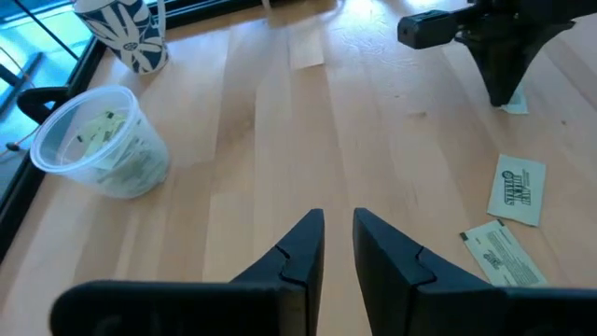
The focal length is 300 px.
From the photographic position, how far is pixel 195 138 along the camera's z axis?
1.204 ft

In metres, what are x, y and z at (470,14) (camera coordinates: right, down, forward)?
(0.146, -0.134, 0.256)

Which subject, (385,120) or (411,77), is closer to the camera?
(385,120)

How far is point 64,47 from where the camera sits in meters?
2.354

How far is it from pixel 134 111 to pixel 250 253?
173mm

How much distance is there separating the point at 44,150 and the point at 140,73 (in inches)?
8.72

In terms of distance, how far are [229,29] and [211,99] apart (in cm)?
15.8

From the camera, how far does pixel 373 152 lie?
302 mm

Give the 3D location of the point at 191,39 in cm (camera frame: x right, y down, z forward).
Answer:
(-18.0, -21.6, 49.3)

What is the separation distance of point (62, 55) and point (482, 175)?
3074 mm

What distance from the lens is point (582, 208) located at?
0.233 m

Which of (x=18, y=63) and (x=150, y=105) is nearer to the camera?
(x=150, y=105)

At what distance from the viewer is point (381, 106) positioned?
0.332 metres

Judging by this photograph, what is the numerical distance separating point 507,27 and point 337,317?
10.75 inches

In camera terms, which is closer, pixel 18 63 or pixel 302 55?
pixel 302 55

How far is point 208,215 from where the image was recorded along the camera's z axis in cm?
30.3

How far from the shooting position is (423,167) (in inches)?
11.10

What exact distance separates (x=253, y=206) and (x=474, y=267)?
0.643 feet

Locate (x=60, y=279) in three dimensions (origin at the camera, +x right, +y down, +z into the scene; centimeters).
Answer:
(-24.0, 10.8, 29.8)

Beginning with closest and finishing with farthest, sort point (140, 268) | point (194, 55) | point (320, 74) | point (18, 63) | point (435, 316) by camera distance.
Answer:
point (435, 316) < point (140, 268) < point (320, 74) < point (194, 55) < point (18, 63)

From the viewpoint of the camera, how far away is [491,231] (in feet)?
0.783

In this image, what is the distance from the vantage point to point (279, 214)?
0.287 metres

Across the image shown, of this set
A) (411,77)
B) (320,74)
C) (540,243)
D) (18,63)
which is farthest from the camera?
(18,63)
